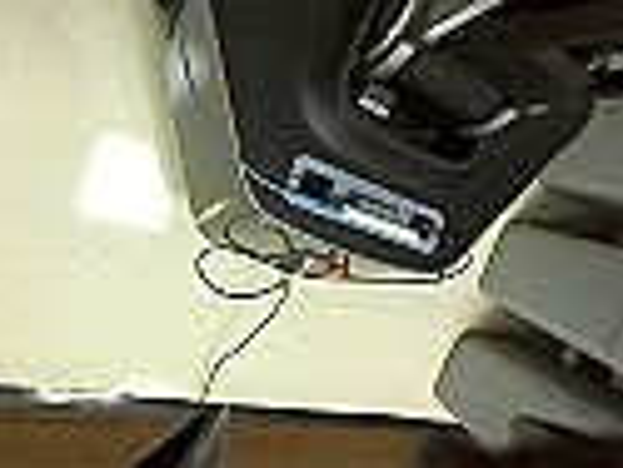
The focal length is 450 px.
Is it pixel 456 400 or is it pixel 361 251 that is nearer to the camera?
pixel 361 251

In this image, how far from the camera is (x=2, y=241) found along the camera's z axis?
701 millimetres

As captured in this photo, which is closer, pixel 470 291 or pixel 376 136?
pixel 376 136

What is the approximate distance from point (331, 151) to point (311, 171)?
0.100 feet

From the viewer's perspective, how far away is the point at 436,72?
44.2 centimetres

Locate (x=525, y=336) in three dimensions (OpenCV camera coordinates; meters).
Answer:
(0.599, 0.287, 1.299)

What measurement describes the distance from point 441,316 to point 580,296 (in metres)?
0.305

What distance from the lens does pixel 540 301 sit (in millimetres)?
999

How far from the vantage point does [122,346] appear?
2.662ft

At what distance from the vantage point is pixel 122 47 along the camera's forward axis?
696mm

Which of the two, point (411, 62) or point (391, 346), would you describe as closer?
point (411, 62)

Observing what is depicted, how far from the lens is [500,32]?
0.351 meters

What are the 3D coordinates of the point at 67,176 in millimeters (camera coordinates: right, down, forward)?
(-396, -93, 714)

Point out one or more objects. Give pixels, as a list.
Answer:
- thin black cable (241, 296)

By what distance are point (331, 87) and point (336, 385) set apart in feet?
2.522

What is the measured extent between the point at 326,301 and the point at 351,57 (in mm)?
611

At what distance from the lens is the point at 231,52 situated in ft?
1.404

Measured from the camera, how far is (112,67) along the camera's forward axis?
698 mm
